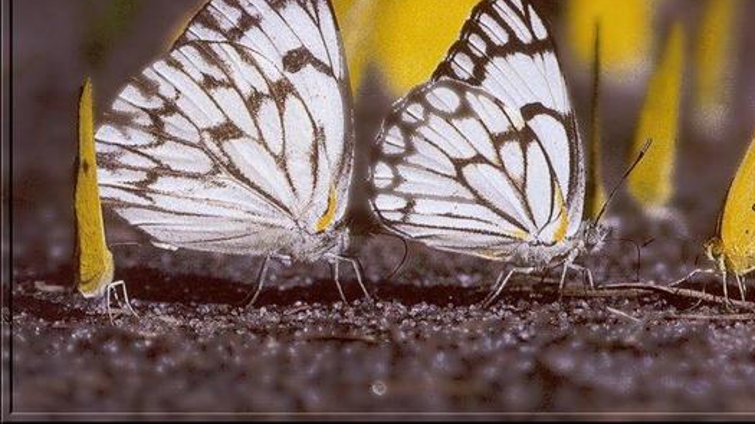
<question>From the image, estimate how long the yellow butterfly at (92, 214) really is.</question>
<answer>~0.021 meters</answer>
